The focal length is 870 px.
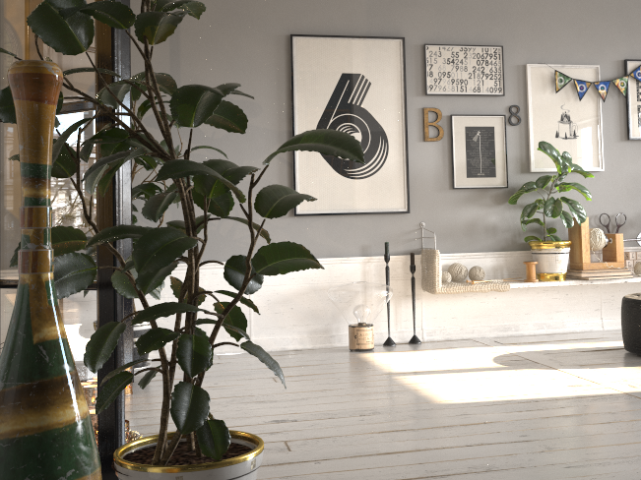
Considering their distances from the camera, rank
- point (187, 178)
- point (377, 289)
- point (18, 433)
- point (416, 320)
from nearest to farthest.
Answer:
point (18, 433) < point (187, 178) < point (377, 289) < point (416, 320)

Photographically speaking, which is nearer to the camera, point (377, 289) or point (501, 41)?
point (377, 289)

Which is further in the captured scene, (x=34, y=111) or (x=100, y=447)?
(x=100, y=447)

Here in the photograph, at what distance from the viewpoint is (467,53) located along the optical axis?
20.0 feet

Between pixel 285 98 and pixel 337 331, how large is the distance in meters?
1.62

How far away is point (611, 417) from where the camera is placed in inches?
141

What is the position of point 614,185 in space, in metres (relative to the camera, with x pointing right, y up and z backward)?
(2.19, 0.40, -6.35)

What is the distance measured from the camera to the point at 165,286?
18.9ft

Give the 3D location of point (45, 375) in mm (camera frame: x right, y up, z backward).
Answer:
(-452, -221, -1490)

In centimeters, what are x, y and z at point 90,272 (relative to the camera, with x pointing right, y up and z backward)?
(-57, -8, -221)

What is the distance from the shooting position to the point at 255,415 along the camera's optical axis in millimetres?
3900

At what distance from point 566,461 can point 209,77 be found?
12.1ft

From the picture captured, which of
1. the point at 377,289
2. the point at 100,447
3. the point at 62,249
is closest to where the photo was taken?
the point at 62,249

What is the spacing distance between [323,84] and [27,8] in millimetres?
3206

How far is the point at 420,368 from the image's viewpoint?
4951 mm

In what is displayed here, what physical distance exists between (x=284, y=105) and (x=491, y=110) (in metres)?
1.50

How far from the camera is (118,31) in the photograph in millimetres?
2646

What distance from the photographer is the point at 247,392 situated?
4.42 metres

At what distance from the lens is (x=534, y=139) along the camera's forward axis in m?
6.20

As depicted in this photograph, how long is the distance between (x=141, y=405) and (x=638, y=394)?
7.58 ft

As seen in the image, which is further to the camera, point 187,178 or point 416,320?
point 416,320

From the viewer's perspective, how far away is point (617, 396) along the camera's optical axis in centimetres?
399

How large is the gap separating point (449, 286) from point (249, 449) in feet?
12.1
